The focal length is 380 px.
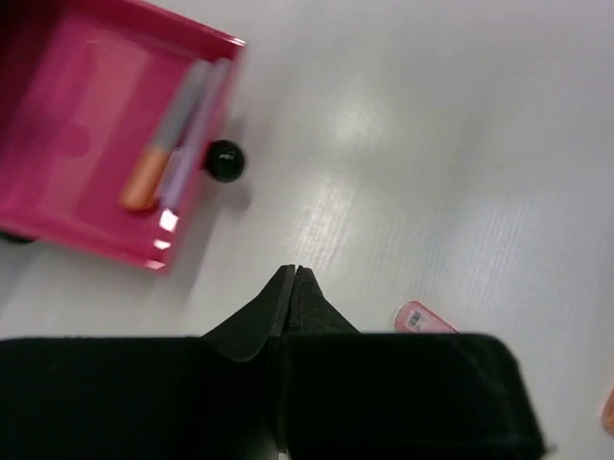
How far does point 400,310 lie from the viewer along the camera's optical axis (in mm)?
308

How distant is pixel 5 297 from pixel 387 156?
344mm

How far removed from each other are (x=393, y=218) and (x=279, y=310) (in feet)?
0.791

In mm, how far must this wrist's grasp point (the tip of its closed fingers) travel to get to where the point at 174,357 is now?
117

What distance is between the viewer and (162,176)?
0.842ft

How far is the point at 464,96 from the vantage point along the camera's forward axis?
1.133ft

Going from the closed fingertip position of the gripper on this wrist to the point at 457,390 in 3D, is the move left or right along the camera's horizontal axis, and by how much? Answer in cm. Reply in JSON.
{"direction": "right", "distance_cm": 1.9}

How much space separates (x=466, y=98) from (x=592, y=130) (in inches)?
4.64

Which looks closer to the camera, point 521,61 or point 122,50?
point 122,50

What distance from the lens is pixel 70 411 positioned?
1.18 inches

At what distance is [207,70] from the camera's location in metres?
0.275

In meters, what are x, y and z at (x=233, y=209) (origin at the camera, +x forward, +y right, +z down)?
(0.324, -0.066, -0.018)

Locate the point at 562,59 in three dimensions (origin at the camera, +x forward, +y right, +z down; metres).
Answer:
(0.353, 0.239, -0.162)

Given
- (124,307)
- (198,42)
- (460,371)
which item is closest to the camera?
(460,371)

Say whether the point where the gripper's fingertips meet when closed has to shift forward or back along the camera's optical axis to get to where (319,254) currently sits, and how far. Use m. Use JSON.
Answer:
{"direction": "forward", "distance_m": 0.168}

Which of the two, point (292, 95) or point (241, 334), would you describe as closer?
point (241, 334)

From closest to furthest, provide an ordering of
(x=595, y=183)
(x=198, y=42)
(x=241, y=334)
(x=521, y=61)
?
(x=241, y=334)
(x=198, y=42)
(x=595, y=183)
(x=521, y=61)

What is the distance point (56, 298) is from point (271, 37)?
0.299 m

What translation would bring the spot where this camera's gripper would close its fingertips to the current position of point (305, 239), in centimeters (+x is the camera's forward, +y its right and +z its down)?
(17.1, 0.2, -1.1)

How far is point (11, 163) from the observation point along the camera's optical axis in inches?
9.92

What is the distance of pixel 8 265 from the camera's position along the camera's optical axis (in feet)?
1.028

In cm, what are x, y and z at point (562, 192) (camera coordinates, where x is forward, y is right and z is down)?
(32.9, 22.3, -3.4)

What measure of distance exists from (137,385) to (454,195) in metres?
0.331

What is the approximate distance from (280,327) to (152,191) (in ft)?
0.661

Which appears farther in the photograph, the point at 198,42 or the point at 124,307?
the point at 124,307

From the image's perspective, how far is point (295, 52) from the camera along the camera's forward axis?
35.2 cm

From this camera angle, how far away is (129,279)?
0.313m
